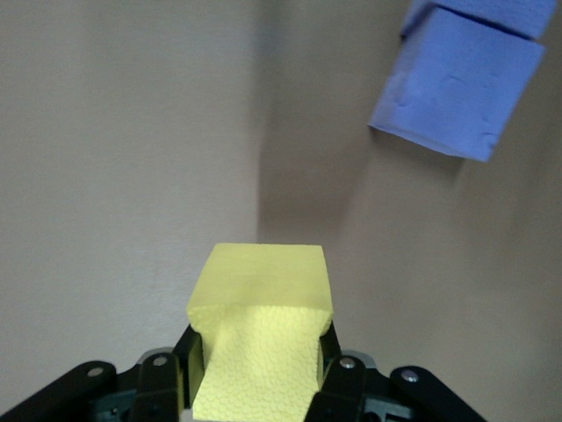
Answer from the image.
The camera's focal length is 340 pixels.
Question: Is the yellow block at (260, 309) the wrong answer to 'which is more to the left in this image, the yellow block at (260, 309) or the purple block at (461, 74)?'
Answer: no

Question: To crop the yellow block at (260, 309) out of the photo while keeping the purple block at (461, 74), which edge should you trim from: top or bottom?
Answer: bottom

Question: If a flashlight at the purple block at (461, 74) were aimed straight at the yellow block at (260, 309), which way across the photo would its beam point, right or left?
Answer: left

